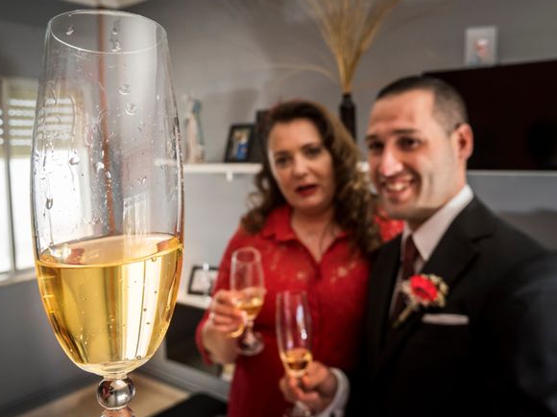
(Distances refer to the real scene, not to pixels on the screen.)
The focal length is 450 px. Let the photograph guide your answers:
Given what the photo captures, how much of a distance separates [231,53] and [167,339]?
8.10 ft

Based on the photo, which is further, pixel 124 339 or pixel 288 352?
pixel 288 352

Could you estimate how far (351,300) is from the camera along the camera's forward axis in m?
1.53

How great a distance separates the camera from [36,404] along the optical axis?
3796 mm

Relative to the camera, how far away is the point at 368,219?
64.5 inches

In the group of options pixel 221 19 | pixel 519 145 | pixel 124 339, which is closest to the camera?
pixel 124 339

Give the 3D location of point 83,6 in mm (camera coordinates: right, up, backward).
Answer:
(-1744, 1809, -4056)

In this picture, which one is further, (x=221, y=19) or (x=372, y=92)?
(x=221, y=19)

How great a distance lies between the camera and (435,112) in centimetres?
124

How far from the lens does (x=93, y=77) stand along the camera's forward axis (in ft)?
0.88

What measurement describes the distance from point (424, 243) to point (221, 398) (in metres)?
2.98

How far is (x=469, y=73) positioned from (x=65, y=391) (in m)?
4.00

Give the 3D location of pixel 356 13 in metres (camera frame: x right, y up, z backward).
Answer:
(0.45, 1.12, -2.58)

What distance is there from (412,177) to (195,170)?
8.09ft

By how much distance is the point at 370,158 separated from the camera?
53.6 inches

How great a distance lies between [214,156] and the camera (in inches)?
145

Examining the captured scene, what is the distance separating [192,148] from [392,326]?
2.66 metres

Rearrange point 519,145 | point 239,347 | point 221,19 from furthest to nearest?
point 221,19, point 519,145, point 239,347

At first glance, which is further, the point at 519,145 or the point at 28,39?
the point at 28,39

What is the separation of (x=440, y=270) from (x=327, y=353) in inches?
21.8

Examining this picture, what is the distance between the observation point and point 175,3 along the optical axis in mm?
3775

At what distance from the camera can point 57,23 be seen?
10.5 inches

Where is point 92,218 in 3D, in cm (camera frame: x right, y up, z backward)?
(-11, -1, -27)
